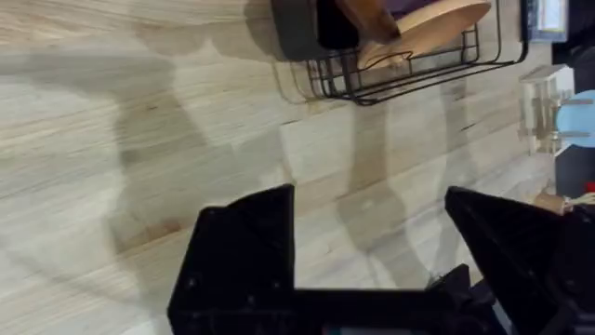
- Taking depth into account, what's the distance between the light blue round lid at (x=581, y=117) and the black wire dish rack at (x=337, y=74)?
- 56.7 cm
